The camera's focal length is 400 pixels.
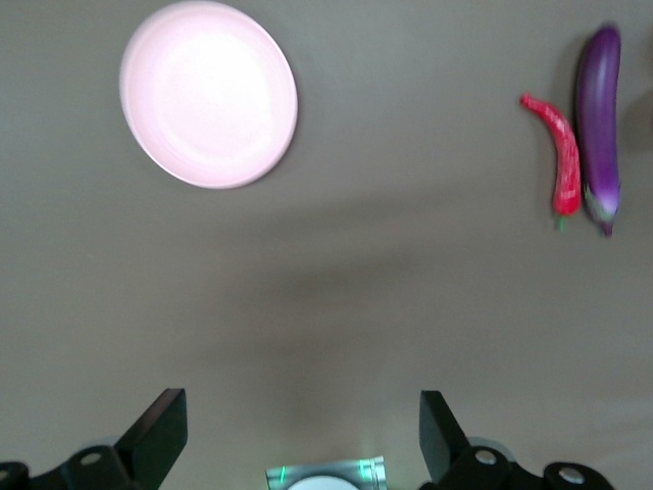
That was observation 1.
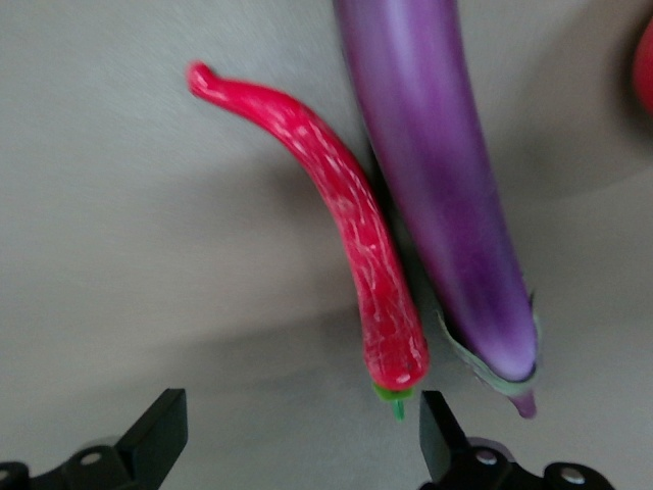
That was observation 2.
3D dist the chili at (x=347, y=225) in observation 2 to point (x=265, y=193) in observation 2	4.0 cm
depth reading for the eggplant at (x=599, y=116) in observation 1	45.2 cm
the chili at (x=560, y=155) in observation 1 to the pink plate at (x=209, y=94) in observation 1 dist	43.0 cm
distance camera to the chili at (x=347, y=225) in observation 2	16.0 cm
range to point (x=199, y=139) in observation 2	16.4 cm
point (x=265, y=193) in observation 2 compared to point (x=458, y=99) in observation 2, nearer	Point (x=458, y=99) in observation 2
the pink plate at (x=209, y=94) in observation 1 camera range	46.5 cm
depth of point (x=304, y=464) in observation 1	64.2 cm
